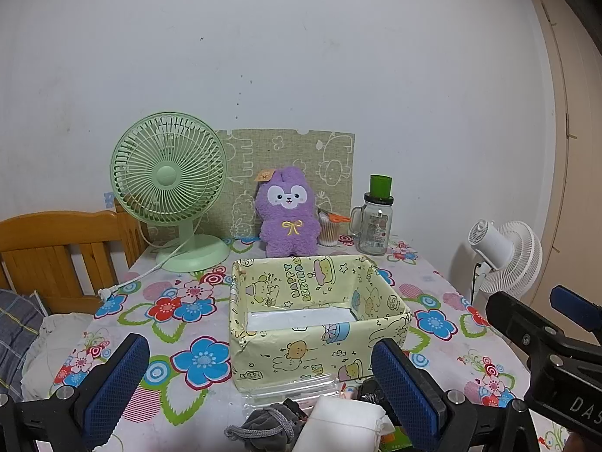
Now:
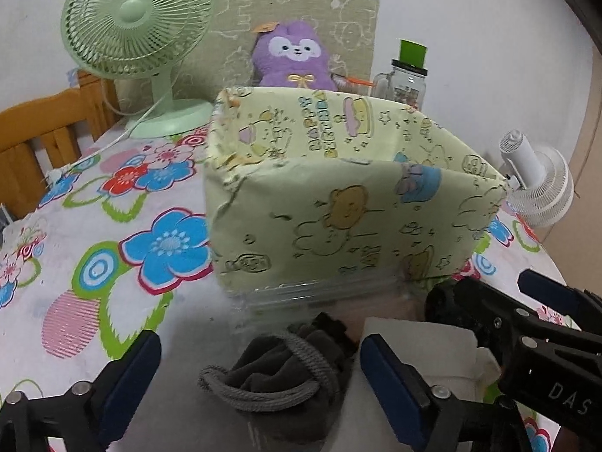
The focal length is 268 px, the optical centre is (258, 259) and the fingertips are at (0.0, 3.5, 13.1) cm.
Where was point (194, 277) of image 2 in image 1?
[220, 381]
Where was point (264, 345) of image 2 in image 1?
[259, 413]
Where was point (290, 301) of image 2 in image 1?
[275, 393]
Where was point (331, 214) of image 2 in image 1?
[289, 353]
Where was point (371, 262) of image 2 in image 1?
[319, 372]
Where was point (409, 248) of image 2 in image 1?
[341, 362]
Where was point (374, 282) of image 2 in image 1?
[321, 382]
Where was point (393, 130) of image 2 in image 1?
[351, 275]
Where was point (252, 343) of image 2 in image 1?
[253, 412]
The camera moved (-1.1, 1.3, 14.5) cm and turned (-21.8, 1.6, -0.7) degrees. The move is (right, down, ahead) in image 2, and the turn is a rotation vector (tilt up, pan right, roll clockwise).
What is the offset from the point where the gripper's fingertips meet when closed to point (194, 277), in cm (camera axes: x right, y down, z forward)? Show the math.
Match in image 1: (220, 381)
Lens distortion: too large to triangulate
Depth ≈ 18.7 cm
Right of the camera = (x − centre x) × depth / focal length = (194 − 258) × 18.7 / 268 = -4.5 cm
Down from the camera = (y − centre y) × depth / focal length = (277 − 259) × 18.7 / 268 = 1.3 cm
From the fingertips = (right, down, depth) − fingertips = (-4.5, 1.3, 18.7) − (0.0, 3.5, 13.1) = (-4.5, -2.2, 5.6) cm
Between the fingers? no
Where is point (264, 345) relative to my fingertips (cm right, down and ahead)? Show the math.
Match in image 1: (259, 413)
Lens distortion: too large to triangulate
Depth ≈ 11.8 cm
Right of the camera = (x − centre x) × depth / focal length = (264 − 258) × 11.8 / 268 = 0.3 cm
Down from the camera = (y − centre y) × depth / focal length = (345 − 259) × 11.8 / 268 = 3.8 cm
From the fingertips = (right, down, depth) − fingertips = (0.3, 3.8, 11.8) − (0.0, 3.5, 13.1) = (0.3, 0.3, -1.3) cm
Between the fingers? yes
